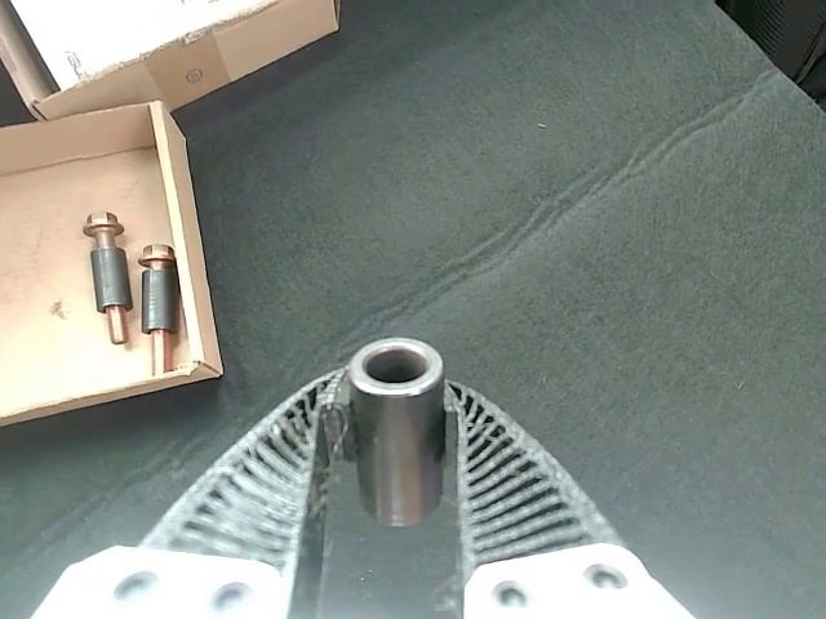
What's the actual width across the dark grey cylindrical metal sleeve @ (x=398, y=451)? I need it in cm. 1.8 cm
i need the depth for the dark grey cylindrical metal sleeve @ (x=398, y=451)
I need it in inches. 4.7 in
